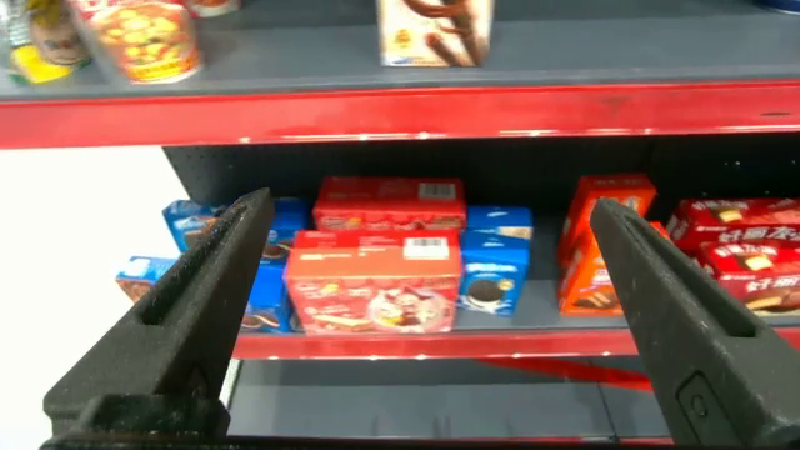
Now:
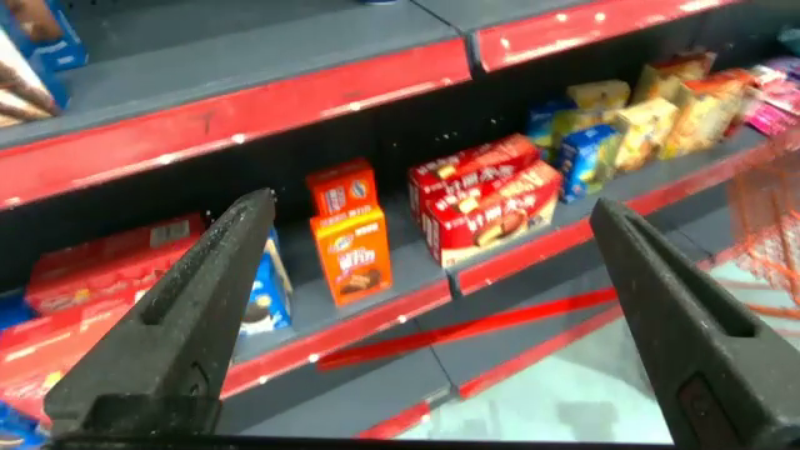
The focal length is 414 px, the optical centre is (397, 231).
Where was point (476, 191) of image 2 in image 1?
[771, 251]
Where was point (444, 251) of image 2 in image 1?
hidden
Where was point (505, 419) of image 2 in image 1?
out of view
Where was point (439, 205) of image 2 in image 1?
[719, 252]
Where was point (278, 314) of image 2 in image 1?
[507, 302]
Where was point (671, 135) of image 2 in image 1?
out of view
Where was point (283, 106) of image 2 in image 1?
[695, 110]
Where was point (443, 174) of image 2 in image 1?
[726, 218]
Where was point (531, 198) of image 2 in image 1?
out of view
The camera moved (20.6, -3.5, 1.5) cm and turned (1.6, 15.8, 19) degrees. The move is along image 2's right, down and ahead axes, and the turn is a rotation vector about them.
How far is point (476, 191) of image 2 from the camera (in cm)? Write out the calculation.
Same point in image 1: (771, 251)
Lens distortion: small
Without the rotation = (771, 251) rotated by (-1.6, -15.8, -19) degrees = (594, 173)
Parallax in x = 594 - 476 = 118 px
Pixels from centre = 594 - 397 = 197 px
Depth = (focal length * move right - pixels from centre * move ahead) / parallax = (414 * 20.6 - 197 * 1.5) / 118 = (8528.4 - 295.5) / 118 = 8232.9 / 118 = 69.8 cm
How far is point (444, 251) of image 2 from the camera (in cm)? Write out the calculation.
Same point in image 1: hidden, so can't triangulate
Estimated depth: about 69.2 cm
